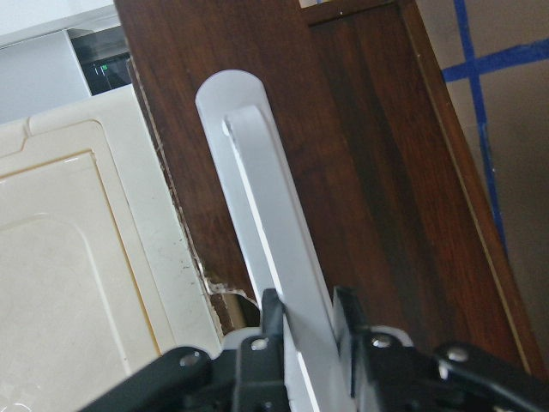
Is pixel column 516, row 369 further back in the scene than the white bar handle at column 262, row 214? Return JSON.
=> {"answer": false}
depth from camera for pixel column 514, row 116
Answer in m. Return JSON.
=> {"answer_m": 0.235}
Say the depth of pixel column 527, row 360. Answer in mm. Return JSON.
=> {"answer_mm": 282}
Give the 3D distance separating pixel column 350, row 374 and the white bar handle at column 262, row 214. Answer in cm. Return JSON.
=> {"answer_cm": 6.0}
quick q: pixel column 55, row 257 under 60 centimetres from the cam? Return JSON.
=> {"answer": true}
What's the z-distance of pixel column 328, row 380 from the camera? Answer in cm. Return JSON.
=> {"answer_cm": 14.5}
